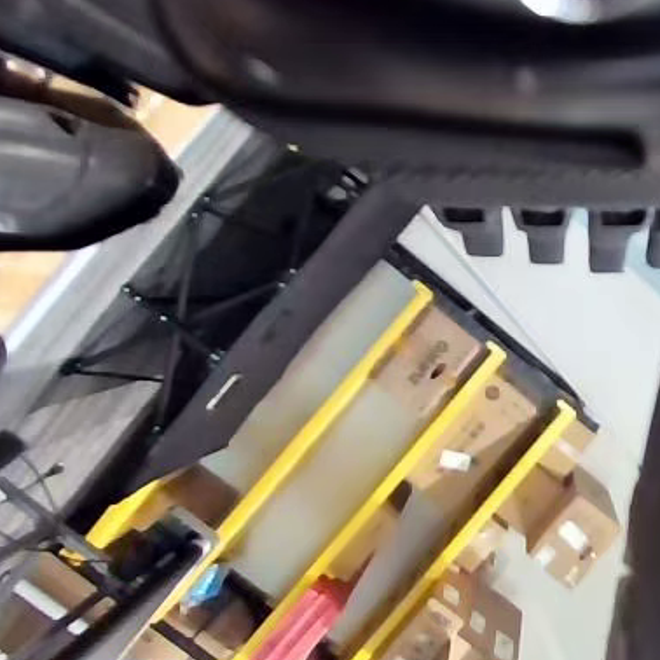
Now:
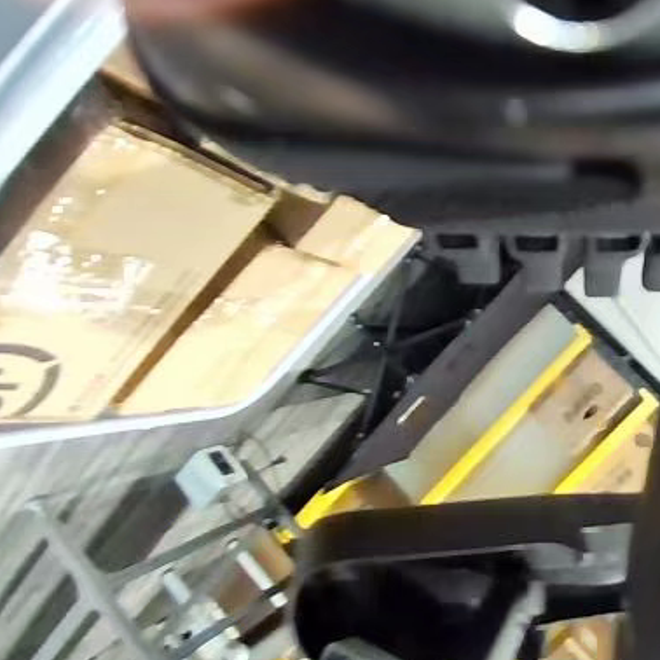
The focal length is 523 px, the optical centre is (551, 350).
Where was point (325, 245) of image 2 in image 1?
hidden
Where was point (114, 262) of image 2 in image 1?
out of view
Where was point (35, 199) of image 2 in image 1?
out of view
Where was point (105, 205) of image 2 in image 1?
out of view
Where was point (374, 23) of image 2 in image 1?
on the gripper
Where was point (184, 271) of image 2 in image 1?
out of view
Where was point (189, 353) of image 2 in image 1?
out of view
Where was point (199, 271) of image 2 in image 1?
out of view
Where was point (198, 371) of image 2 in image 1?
out of view
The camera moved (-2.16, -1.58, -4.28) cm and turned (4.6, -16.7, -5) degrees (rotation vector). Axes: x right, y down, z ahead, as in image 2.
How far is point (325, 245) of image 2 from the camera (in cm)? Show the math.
In image 1: hidden, so can't triangulate
Estimated depth: about 54.9 cm
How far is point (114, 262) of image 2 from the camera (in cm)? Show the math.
In image 1: out of view, so can't triangulate
Estimated depth: about 38.2 cm
